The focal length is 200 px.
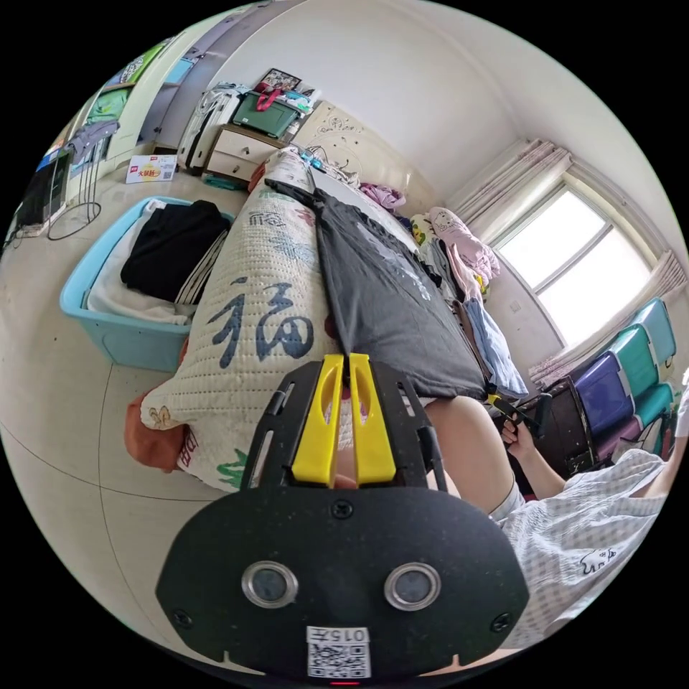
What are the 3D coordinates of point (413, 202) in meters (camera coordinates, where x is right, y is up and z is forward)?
(0.857, 1.952, 2.131)

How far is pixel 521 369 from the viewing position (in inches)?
60.04

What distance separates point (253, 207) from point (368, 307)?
33.4 centimetres

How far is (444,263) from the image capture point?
0.94 m

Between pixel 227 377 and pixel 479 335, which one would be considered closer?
pixel 227 377

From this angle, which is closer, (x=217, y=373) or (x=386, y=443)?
(x=386, y=443)

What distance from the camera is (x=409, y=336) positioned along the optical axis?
0.32 meters

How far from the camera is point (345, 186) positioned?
1.28 m

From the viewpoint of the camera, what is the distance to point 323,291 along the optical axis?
0.829 feet

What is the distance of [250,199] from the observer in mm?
385

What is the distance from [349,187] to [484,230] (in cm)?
160.8

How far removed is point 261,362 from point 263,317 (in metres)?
0.04

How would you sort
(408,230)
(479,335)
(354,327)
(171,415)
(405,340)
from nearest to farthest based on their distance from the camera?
(171,415)
(354,327)
(405,340)
(479,335)
(408,230)

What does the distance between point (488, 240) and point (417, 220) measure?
927 millimetres

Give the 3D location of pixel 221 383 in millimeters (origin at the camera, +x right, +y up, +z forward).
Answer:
(-104, -26, 145)

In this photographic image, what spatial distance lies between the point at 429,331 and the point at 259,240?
352 mm

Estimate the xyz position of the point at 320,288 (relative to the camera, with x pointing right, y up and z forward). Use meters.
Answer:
(-0.035, 0.082, 0.253)

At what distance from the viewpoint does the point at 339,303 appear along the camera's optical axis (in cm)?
24.2

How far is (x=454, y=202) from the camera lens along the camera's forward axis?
2056mm

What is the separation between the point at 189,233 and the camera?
0.39 meters

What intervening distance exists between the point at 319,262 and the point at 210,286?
0.544 feet

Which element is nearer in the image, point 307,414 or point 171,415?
point 307,414

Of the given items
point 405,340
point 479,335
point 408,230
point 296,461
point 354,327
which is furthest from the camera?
point 408,230
